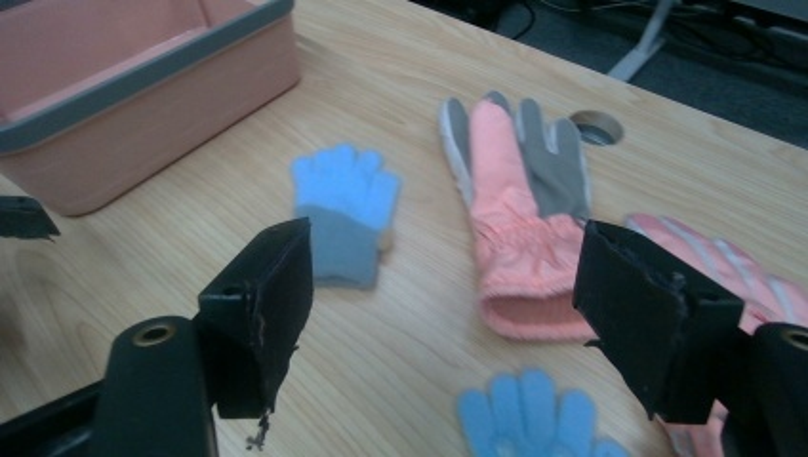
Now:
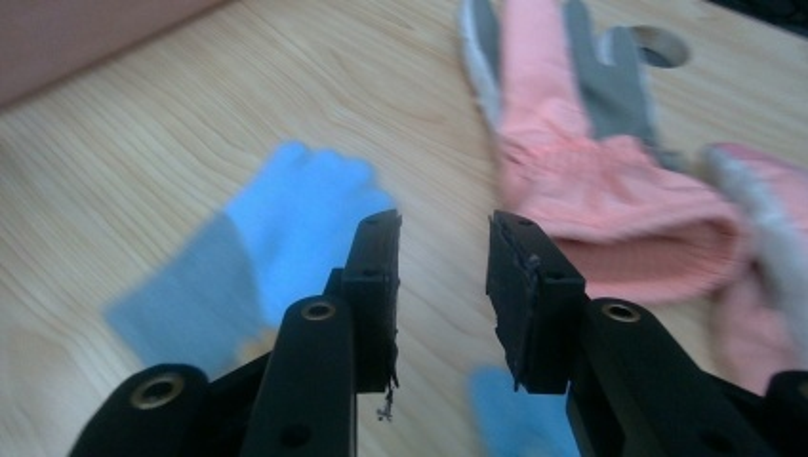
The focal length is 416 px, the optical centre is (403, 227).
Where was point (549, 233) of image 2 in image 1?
[505, 294]
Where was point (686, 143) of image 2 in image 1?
[619, 208]
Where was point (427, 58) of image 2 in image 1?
[417, 148]
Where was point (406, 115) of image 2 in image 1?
[403, 197]
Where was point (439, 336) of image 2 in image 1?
[435, 369]
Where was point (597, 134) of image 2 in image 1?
[542, 214]
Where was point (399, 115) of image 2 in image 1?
[397, 198]
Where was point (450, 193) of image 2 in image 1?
[439, 259]
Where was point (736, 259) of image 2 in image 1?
hidden
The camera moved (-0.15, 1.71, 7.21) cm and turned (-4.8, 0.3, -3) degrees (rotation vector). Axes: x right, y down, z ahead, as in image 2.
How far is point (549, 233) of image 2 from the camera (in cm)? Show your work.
Match in image 1: (505, 294)
Lens distortion: small
With the camera's turn undone = (505, 294) rotated by (4.8, -0.3, 3) degrees = (499, 264)
Shift in x = 499 − 549 = -50 px
Pixels from centre = 499 − 403 = 96 px
Depth = (focal length × move right − pixels from centre × move ahead) ÷ shift = (416 × (-0.15) − 96 × 7.21) ÷ (-50) = (-62.4 − 692.16) ÷ (-50) = -754.56 ÷ (-50) = 15.1 cm
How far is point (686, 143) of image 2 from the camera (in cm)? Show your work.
Match in image 1: (619, 208)
Lens distortion: small
With the camera's turn undone = (619, 208) rotated by (4.8, -0.3, 3) degrees = (619, 184)
Shift in x = 619 − 686 = -67 px
Pixels from centre = 619 − 403 = 216 px
Depth = (focal length × move right − pixels from centre × move ahead) ÷ shift = (416 × (-0.15) − 216 × 7.21) ÷ (-67) = (-62.4 − 1557.36) ÷ (-67) = -1619.76 ÷ (-67) = 24.2 cm
